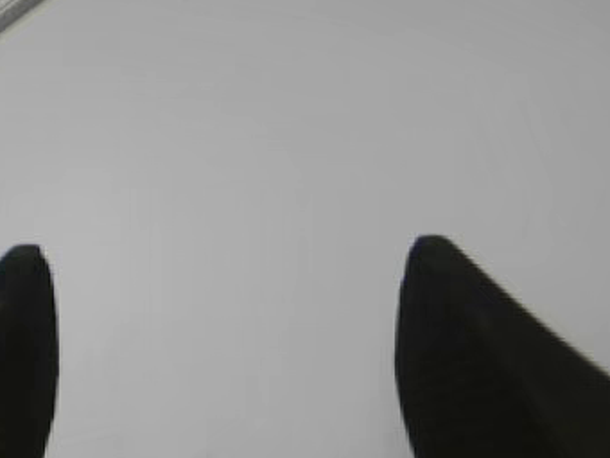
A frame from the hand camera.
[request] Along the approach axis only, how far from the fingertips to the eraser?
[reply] 11.7 in
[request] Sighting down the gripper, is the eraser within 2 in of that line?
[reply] nope
